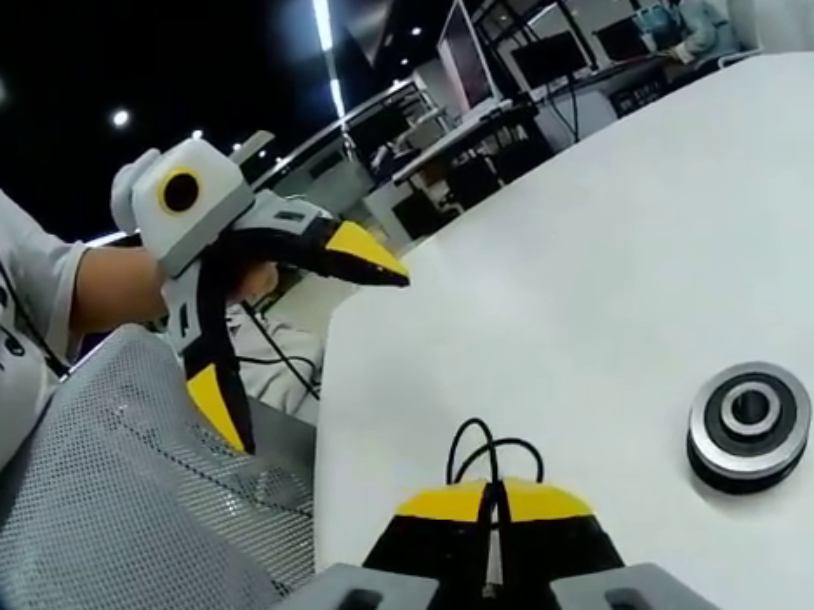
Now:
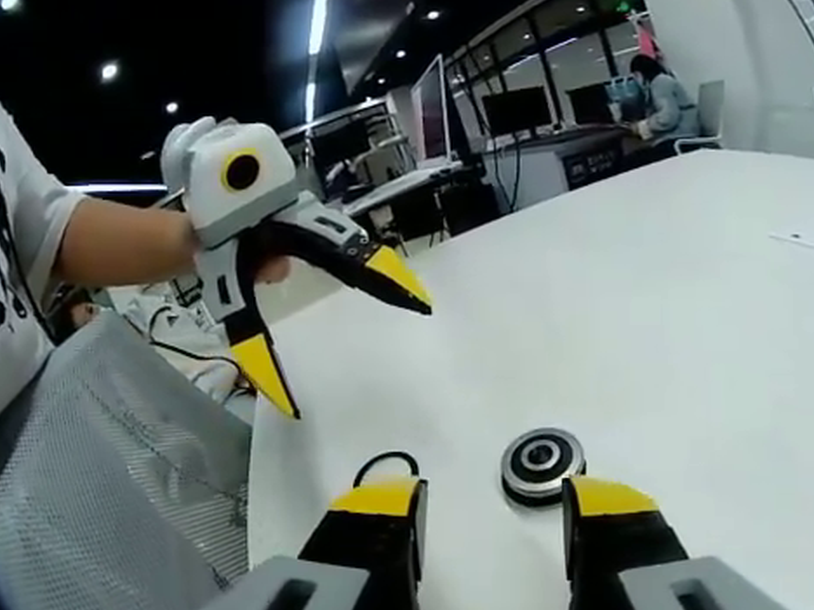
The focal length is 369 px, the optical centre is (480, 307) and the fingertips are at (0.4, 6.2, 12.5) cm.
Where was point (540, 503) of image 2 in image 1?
[756, 484]
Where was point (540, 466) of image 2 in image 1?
[752, 427]
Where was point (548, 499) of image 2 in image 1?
[764, 480]
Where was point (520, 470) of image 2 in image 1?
[721, 434]
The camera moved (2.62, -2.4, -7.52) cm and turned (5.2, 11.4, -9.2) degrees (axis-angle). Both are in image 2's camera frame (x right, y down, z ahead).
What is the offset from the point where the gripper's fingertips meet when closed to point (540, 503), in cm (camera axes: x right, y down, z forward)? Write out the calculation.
In image 1: (756, 484)
Lens distortion: too large to triangulate
Depth by eye ≈ 15.8 cm
Right of the camera ≈ 2.8 cm
Down from the camera ≈ 9.4 cm
Offset = (right, down, depth) - fingertips = (2.8, 9.4, 15.8) - (0.4, 6.2, 12.5) = (2.4, 3.2, 3.3) cm
Is that point where the fingertips would close? no
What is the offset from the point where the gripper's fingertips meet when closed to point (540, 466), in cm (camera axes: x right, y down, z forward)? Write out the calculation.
In image 1: (752, 427)
Lens distortion: too large to triangulate
Depth by eye ≈ 16.4 cm
Right of the camera ≈ 2.8 cm
Down from the camera ≈ 7.6 cm
Offset = (right, down, depth) - fingertips = (2.8, 7.6, 16.4) - (0.4, 6.2, 12.5) = (2.4, 1.4, 3.9) cm
Is that point where the fingertips would close? no
